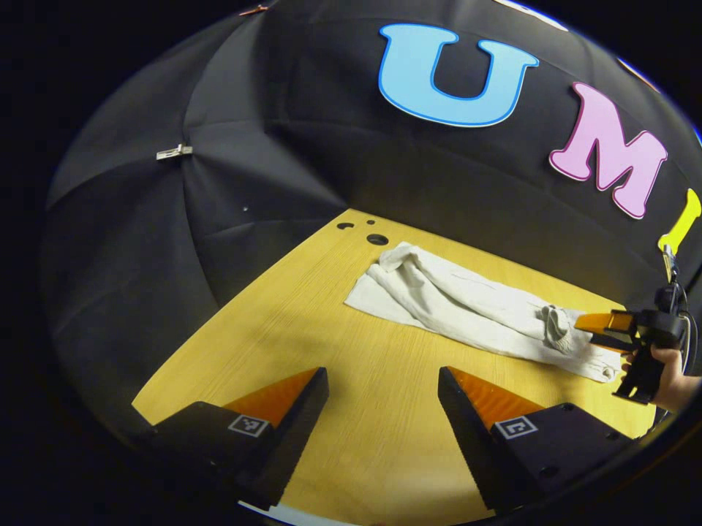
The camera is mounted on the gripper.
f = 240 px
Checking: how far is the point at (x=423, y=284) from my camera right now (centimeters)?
About 39.6 centimeters

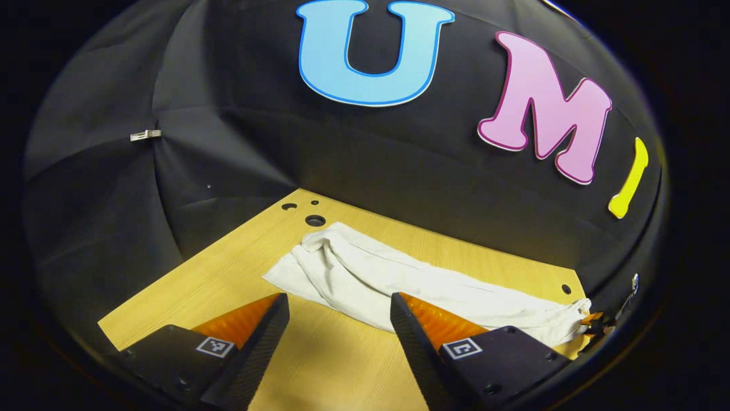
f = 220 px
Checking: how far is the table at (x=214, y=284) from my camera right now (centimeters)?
About 31.1 centimeters

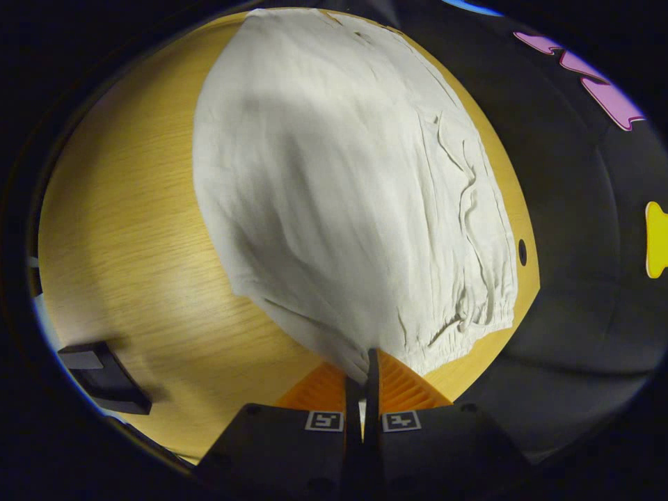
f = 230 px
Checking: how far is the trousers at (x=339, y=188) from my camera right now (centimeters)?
About 14.8 centimeters

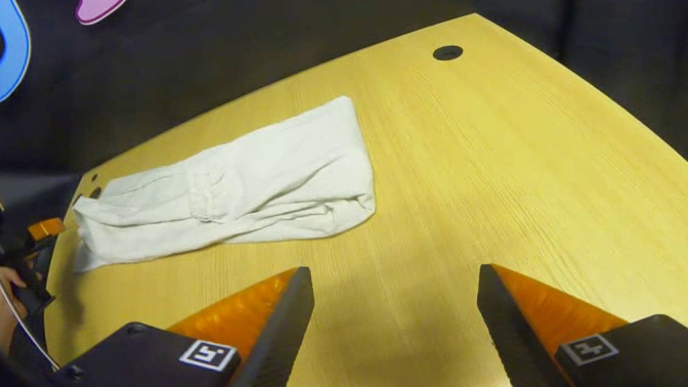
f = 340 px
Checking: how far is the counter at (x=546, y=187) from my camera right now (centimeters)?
About 30.4 centimeters

